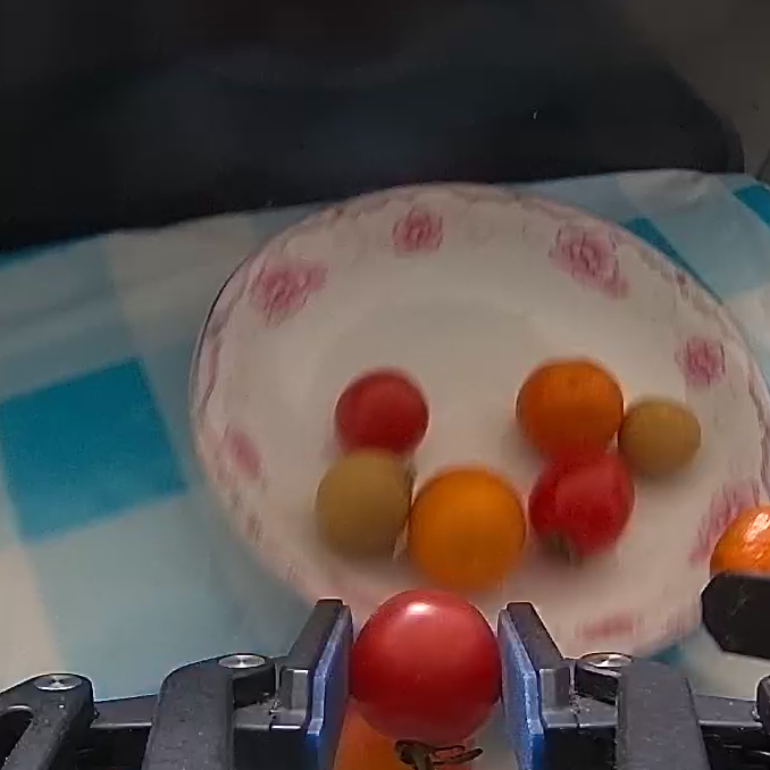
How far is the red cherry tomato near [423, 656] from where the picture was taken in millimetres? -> Maybe 139 mm.
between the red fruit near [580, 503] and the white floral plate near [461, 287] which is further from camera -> That's the white floral plate.
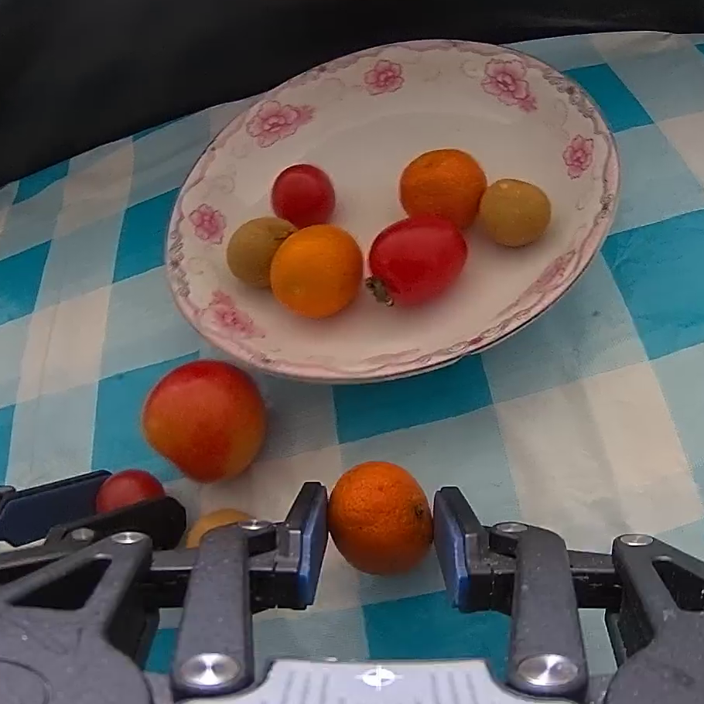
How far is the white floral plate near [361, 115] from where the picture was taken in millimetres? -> Maybe 260 mm.
